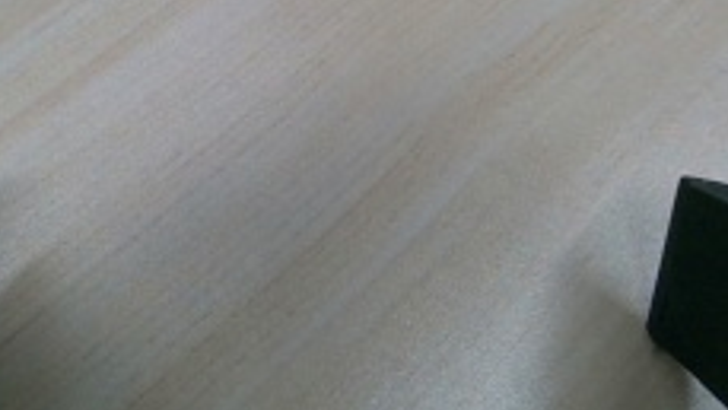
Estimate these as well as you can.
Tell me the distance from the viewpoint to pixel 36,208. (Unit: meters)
Its depth is about 0.100 meters.
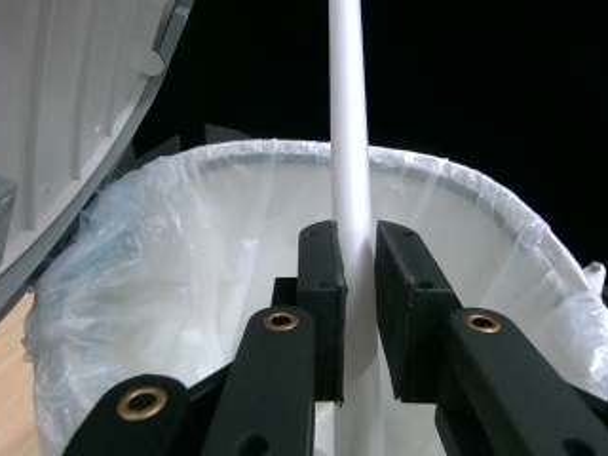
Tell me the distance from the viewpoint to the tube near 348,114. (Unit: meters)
Its depth is about 0.128 meters.
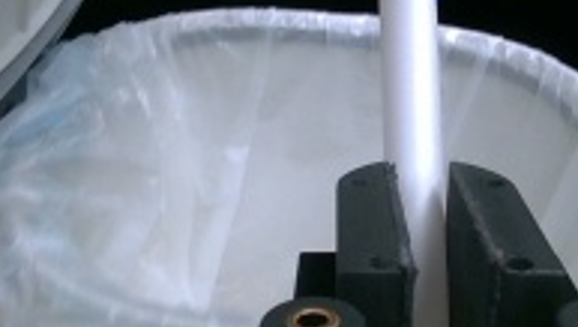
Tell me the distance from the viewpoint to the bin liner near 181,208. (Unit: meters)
Its depth is about 0.301 meters.
